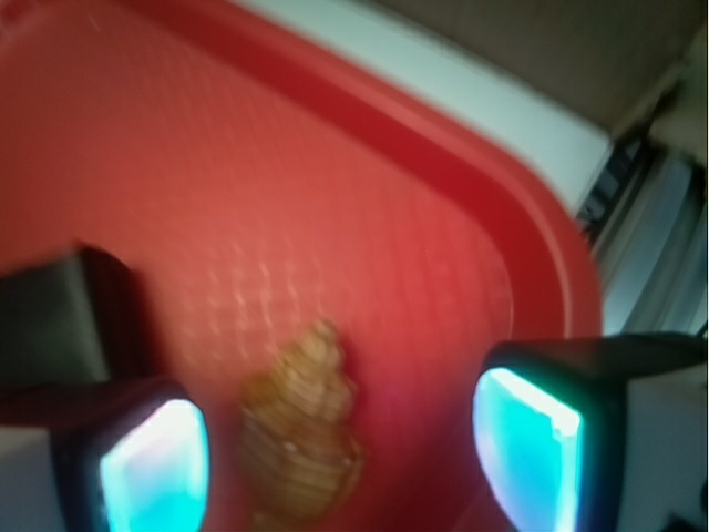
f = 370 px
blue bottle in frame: false
